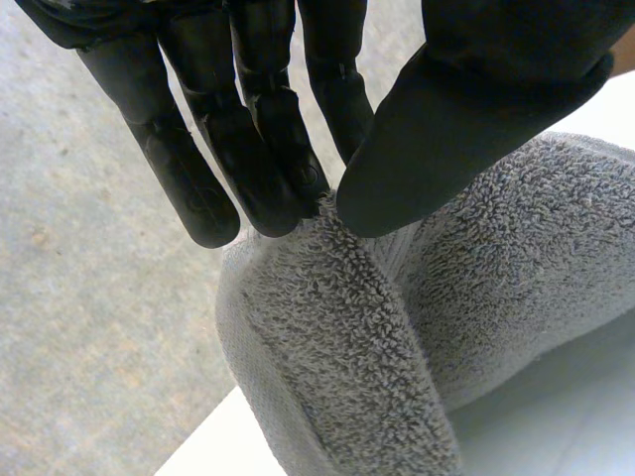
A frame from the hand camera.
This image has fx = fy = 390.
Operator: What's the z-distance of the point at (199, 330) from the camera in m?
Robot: 0.697 metres.
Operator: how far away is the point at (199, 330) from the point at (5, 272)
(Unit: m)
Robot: 0.304 metres.
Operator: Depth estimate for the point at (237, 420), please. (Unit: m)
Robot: 0.633 metres.
